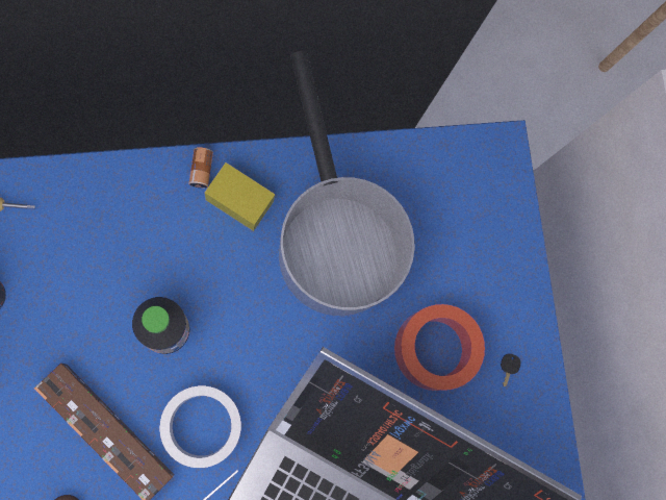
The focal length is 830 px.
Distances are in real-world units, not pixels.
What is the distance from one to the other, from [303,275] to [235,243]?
0.333 feet

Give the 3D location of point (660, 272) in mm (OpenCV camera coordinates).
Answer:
(450, 31, 1141)

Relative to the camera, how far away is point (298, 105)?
5.488 feet

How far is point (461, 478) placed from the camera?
0.981 m

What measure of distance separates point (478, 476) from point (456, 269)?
302 millimetres

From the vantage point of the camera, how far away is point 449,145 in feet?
3.888

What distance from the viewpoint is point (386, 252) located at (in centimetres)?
114.2

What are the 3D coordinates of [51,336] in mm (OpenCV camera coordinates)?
(-364, 112, 1075)

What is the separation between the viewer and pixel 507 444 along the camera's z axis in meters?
1.117

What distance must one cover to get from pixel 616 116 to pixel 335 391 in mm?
609

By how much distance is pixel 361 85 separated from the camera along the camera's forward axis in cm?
160.4

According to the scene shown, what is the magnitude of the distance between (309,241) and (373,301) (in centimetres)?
11.9

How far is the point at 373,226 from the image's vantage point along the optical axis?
114.6cm

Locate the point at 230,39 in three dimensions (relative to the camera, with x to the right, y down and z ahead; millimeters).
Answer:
(-164, -338, 1333)

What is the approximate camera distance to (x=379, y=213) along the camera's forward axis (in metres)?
1.141

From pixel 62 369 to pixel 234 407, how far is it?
0.715ft

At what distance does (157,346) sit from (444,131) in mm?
506

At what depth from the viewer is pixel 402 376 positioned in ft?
3.665
